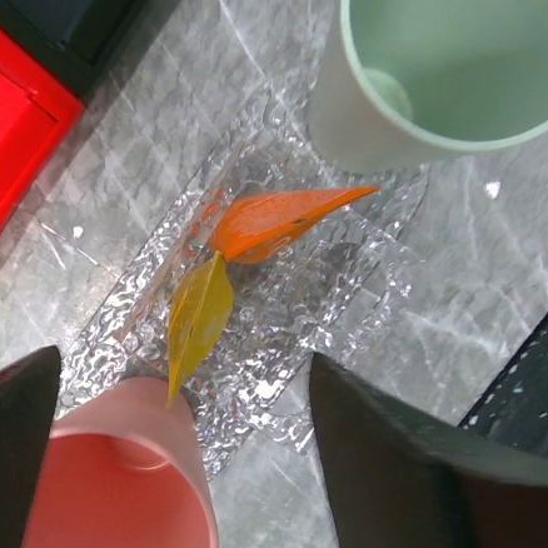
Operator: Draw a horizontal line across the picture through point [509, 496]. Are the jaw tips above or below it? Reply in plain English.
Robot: In the picture, the jaw tips are above point [509, 496].
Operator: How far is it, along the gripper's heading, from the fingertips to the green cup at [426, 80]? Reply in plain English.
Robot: The green cup at [426, 80]: 170 mm.
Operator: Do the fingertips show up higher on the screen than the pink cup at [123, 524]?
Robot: Yes.
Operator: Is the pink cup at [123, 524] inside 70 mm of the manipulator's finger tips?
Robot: no
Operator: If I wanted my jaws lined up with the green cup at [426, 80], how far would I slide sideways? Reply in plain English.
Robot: 119 mm right, approximately.
